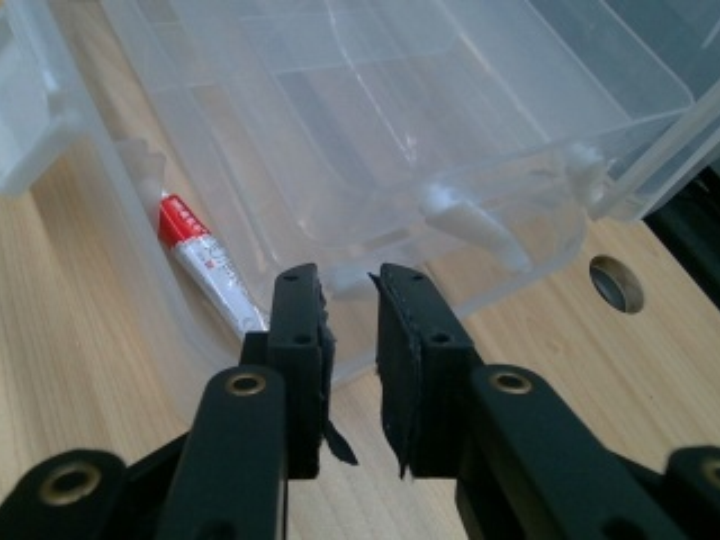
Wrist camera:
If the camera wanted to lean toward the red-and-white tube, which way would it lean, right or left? Left.
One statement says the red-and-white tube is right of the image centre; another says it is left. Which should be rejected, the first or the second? The first.
